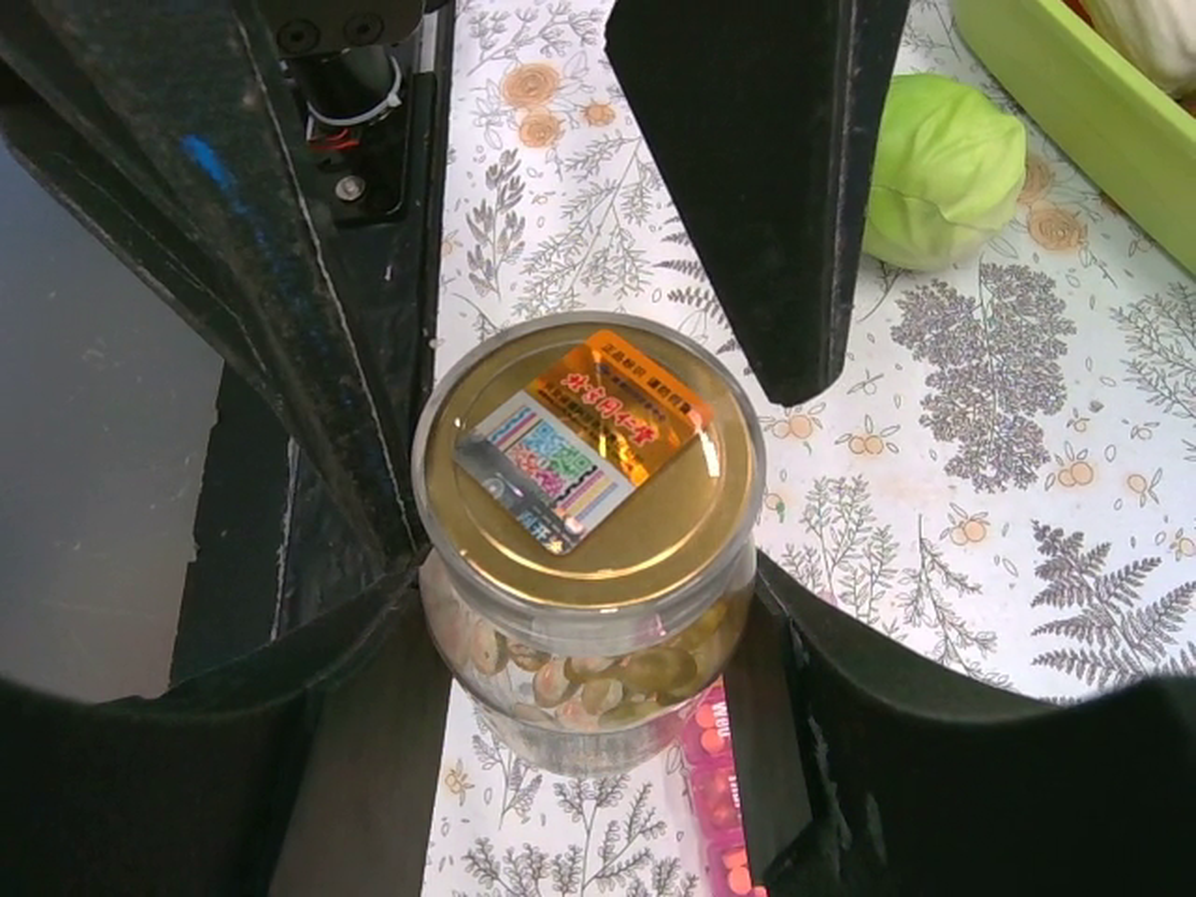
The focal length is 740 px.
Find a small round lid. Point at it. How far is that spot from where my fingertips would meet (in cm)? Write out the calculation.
Where the fingertips would meet: pixel (591, 551), depth: about 14.9 cm
Small round lid: pixel (669, 531), depth: about 7.7 cm
Ahead = object depth - fingertip depth = 7.7 - 14.9 = -7.2 cm
Right of the fingertips: about 0.9 cm
Down from the fingertips: about -1.1 cm
Straight-line distance = sqrt(ahead^2 + right^2 + down^2) = sqrt((-7.2)^2 + 0.9^2 + (-1.1)^2) = 7.3 cm
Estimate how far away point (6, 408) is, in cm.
45.0
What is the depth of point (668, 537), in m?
0.076
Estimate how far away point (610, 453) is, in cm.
8.0
